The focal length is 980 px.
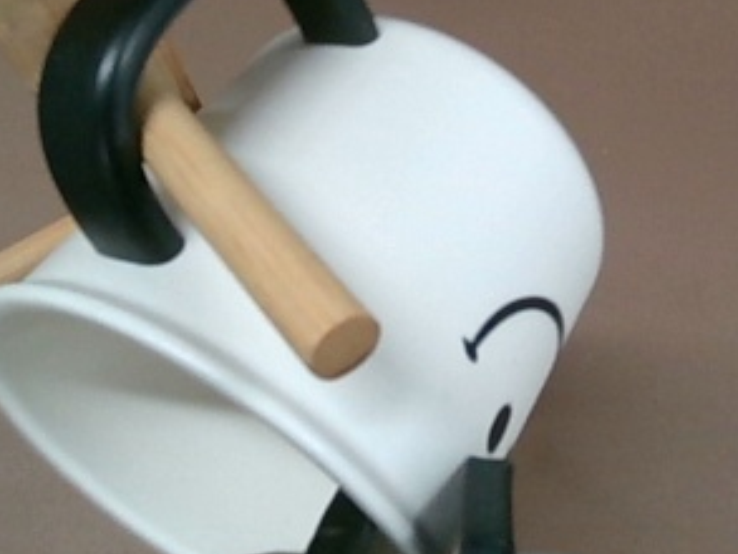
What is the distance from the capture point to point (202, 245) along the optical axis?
5.70 inches

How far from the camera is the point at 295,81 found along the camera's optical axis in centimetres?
16.6

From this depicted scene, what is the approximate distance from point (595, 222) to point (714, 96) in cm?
33.4

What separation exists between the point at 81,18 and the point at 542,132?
3.18 inches

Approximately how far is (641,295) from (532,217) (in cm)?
30.8

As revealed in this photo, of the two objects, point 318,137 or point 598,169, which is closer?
point 318,137

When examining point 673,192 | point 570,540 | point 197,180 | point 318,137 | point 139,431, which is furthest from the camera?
point 673,192

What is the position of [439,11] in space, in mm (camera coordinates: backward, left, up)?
(-502, -37, 139)

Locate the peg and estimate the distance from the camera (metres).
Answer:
[263,253], 0.121 metres

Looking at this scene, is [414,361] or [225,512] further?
[225,512]

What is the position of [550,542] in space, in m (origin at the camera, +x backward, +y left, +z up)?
(-0.431, -0.080, -0.115)

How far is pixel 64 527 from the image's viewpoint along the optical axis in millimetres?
448

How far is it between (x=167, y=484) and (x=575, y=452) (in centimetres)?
26.4

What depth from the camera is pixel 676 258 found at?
1.509 feet

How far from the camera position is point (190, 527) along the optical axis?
0.708ft

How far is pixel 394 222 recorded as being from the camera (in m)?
0.151

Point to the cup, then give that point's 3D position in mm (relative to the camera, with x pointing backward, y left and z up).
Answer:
(401, 222), at (-151, -5, 9)

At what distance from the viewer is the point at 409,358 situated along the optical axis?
0.483 ft

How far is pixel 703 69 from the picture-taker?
0.484 m
